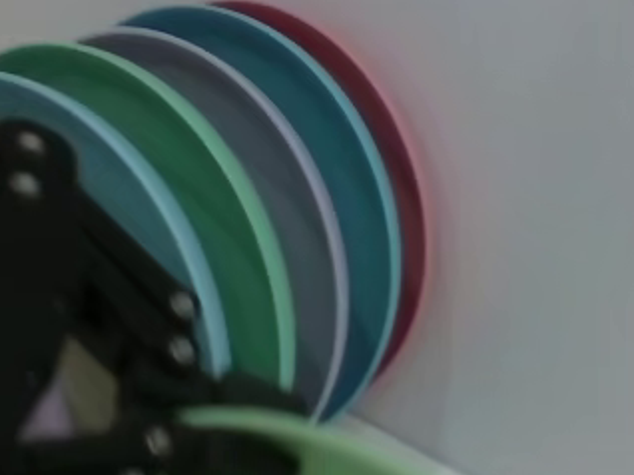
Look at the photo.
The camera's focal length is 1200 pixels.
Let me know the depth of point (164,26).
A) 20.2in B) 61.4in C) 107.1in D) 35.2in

A)

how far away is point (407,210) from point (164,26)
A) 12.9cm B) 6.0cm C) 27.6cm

A)

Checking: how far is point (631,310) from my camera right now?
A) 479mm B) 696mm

A)

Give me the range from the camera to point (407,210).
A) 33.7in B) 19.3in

B)

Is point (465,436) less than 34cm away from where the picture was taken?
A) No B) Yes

A)

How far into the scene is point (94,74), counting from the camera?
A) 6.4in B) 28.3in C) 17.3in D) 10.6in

C)

